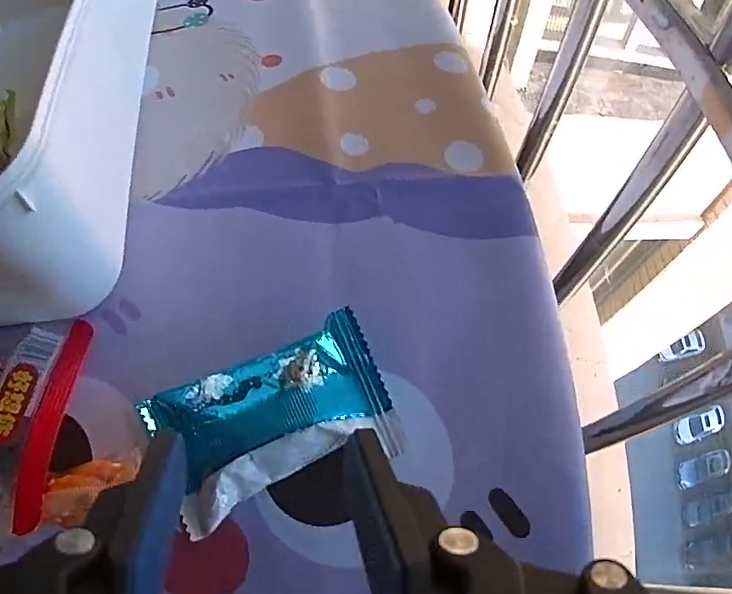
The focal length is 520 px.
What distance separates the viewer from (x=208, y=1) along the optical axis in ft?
0.861

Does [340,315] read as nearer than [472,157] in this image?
Yes

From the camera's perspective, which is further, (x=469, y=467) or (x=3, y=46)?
(x=3, y=46)

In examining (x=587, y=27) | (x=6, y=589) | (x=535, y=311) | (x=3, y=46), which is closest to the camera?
(x=6, y=589)

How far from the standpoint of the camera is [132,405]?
0.165 meters

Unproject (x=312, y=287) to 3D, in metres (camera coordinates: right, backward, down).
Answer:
(-0.019, -0.188, -0.004)

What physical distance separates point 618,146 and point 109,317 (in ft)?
3.919

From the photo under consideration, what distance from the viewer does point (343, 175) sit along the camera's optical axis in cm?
20.9

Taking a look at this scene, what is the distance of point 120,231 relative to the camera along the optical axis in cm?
17.7

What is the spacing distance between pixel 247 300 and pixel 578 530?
145 mm

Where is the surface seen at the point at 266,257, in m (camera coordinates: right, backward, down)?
(-0.037, -0.191, -0.015)

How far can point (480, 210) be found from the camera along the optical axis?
0.207 meters

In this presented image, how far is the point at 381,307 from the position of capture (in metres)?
0.186

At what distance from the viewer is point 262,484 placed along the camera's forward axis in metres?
0.153

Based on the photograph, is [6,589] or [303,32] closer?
[6,589]

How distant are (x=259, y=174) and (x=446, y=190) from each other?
7.7 cm

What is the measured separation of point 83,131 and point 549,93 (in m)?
0.331

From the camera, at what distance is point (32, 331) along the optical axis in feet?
0.535

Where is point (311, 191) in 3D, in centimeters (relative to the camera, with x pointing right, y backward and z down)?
(-2.1, -20.5, -4.2)

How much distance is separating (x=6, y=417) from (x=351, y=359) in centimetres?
11.6

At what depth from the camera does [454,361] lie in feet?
0.589

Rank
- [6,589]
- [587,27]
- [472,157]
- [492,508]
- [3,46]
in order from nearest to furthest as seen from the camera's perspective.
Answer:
[6,589], [492,508], [472,157], [3,46], [587,27]

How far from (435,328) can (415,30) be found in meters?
0.169
